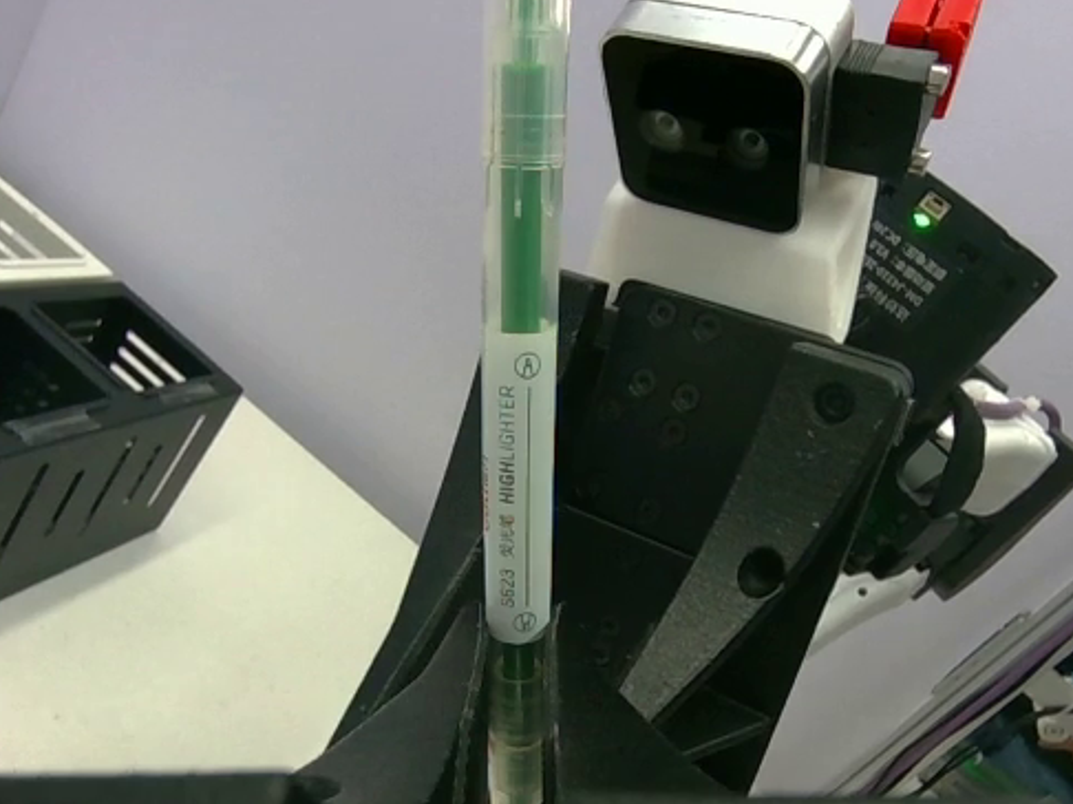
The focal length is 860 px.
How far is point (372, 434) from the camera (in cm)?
83.0
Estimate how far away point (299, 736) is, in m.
0.541
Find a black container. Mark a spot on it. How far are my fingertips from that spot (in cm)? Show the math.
Where the fingertips would meet: pixel (515, 666), depth ≈ 14.8 cm
Black container: pixel (32, 422), depth ≈ 39.9 cm
Ahead = object depth - fingertip depth = 39.9 - 14.8 = 25.1 cm
Right of the fingertips ≈ -24.0 cm
Down from the fingertips ≈ -7.1 cm
Total distance = sqrt(ahead^2 + right^2 + down^2) = sqrt(25.1^2 + (-24.0)^2 + (-7.1)^2) = 35.4 cm
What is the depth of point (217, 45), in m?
0.762
